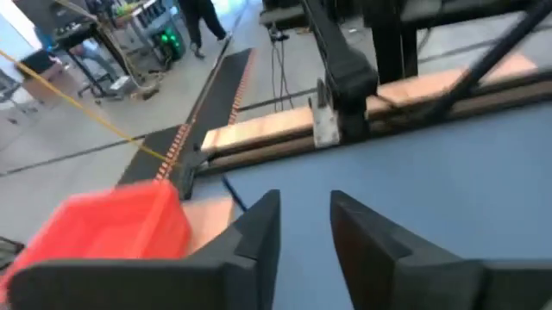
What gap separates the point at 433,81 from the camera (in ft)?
2.06

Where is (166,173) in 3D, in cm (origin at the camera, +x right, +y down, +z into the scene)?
(-91.5, 12.6, 227.1)

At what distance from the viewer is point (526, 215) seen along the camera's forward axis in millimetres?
368

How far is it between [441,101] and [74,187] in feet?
10.07

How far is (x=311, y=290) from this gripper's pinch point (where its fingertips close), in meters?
0.33

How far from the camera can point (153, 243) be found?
26.3 centimetres

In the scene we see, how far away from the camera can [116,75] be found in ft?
12.71

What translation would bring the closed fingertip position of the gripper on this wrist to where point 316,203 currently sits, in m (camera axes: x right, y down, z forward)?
(0.057, 0.062, 0.389)

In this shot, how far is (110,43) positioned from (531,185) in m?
4.22

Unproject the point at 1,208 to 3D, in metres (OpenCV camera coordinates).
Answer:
(-2.766, 0.507, 2.764)

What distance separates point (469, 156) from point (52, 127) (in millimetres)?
5165

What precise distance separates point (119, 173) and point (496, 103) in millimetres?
2733

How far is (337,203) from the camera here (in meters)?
0.09

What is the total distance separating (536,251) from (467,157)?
0.17 meters

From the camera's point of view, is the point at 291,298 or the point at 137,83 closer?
the point at 291,298

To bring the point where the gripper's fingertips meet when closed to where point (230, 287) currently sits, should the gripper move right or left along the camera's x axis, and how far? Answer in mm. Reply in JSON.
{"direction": "left", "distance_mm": 18}

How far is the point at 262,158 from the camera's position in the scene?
626 mm

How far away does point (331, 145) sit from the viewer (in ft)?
1.94

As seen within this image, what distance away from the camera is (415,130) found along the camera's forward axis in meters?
0.54

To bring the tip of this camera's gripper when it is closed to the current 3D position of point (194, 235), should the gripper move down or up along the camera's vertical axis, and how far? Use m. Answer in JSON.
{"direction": "down", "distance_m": 0.074}

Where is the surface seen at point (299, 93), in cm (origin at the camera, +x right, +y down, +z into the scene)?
(19.0, -57.2, 246.8)

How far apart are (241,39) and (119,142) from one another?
223.7cm

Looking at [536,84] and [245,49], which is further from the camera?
[245,49]

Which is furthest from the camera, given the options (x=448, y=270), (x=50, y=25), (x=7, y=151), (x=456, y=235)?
(x=7, y=151)

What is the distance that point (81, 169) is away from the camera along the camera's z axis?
2.81 m

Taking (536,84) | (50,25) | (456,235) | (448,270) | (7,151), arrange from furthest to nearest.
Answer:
(7,151) → (50,25) → (536,84) → (456,235) → (448,270)
